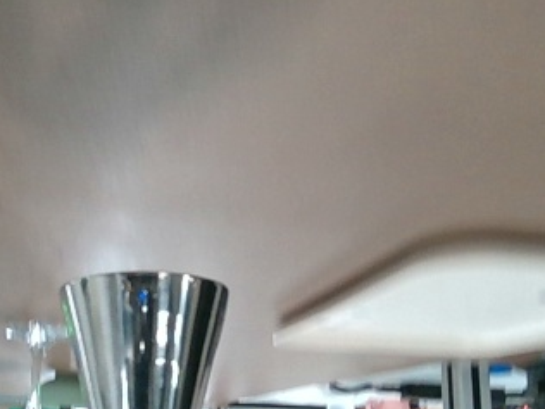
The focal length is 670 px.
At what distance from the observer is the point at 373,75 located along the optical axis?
0.197 m

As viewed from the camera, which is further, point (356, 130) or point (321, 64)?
point (356, 130)

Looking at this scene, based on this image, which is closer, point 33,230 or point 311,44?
point 311,44

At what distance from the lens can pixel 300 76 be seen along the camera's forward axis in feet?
0.645

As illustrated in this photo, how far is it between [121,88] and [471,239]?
20.8 cm

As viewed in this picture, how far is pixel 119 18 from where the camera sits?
168 millimetres

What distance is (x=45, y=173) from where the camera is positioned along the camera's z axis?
0.851 ft

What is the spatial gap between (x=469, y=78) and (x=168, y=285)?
112 millimetres

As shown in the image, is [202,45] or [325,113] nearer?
[202,45]

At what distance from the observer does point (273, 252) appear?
36.8 centimetres

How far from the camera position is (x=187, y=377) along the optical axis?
140 mm

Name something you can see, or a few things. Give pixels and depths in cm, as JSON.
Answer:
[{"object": "shiny metal cone cup", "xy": [142, 352], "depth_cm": 13.5}]

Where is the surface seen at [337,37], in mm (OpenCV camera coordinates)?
(16, -42, 179)

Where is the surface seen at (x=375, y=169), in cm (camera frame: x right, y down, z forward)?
(3.8, -1.2, 26.2)

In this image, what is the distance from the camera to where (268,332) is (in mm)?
632

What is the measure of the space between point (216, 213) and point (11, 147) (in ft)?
0.336

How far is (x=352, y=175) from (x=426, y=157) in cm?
2.9

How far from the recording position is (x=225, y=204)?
0.295 metres
